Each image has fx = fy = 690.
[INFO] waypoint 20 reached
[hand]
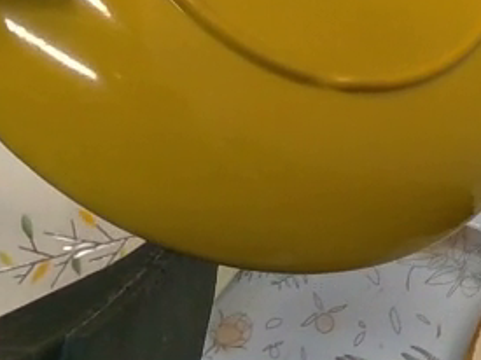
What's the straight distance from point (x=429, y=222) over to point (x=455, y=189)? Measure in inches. ~0.3 inches
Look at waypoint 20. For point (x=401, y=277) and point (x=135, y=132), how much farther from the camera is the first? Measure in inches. ~8.9 inches
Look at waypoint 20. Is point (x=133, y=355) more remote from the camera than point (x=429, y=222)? No
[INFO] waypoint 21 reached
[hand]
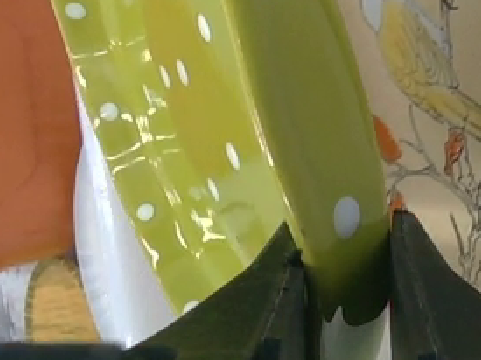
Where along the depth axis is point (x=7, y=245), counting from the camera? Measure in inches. ~21.6 inches
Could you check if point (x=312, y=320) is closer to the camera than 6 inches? Yes
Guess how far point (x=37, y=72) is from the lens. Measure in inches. ~21.8 inches
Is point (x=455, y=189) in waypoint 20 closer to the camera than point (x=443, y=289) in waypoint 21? No
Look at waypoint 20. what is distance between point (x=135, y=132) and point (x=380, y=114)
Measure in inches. ~1.6 inches
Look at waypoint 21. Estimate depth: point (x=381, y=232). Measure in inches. ~4.9 inches
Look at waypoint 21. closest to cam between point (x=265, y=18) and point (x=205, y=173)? Point (x=265, y=18)
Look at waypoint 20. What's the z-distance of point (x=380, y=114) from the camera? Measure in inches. ~4.5 inches
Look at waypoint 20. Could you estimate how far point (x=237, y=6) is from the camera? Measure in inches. ~4.3 inches
